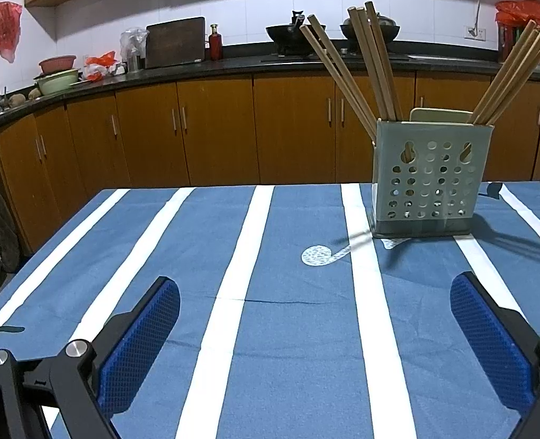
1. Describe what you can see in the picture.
My two blue-padded gripper fingers are over a blue and white striped cloth, with a perforated holder full of chopsticks towards the back and a cluttered kitchen counter behind it.
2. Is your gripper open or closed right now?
It's open.
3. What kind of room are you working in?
It looks like a kitchen, with wooden cabinets and a dark countertop along the wall.
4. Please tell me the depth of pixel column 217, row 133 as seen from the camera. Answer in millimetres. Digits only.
1538
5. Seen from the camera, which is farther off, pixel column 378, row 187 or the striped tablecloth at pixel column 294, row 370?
pixel column 378, row 187
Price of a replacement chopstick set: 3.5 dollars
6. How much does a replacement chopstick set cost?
3.5 dollars
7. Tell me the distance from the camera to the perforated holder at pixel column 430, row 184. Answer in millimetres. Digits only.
329
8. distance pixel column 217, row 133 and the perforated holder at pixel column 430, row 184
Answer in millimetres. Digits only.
1339
